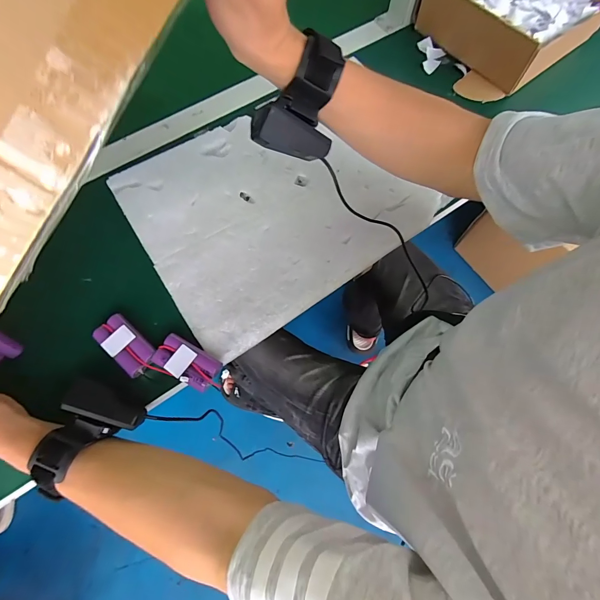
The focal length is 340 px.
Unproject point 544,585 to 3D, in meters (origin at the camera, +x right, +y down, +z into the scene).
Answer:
(0.103, 0.120, 0.141)

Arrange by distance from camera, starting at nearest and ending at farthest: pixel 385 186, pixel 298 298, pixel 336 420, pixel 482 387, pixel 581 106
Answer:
1. pixel 482 387
2. pixel 298 298
3. pixel 385 186
4. pixel 336 420
5. pixel 581 106

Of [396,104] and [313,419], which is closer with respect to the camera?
[396,104]

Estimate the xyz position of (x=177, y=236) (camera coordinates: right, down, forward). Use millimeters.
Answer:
(-147, -76, 405)

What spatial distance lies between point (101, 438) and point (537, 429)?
341 mm

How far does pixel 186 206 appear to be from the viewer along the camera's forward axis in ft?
1.372

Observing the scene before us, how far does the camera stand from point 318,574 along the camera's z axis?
0.615 feet

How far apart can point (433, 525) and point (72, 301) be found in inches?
16.30

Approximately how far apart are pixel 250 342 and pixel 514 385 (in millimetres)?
248

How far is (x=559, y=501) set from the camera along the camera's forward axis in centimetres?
15.4

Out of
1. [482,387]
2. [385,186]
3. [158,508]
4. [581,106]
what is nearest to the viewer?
[482,387]

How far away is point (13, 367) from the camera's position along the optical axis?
35.6cm

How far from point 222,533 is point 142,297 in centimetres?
25.3

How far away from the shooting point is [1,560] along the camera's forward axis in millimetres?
907

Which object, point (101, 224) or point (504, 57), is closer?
point (101, 224)

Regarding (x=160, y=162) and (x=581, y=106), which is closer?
(x=160, y=162)

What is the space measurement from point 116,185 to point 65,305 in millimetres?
161

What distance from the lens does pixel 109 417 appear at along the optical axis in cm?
31.7

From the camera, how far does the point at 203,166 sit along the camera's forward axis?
1.437 ft

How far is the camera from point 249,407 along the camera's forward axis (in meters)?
0.982

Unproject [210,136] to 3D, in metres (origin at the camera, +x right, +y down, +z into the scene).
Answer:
(-0.121, -0.221, 0.455)

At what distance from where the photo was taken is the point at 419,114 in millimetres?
301

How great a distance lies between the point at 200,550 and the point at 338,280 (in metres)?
0.279
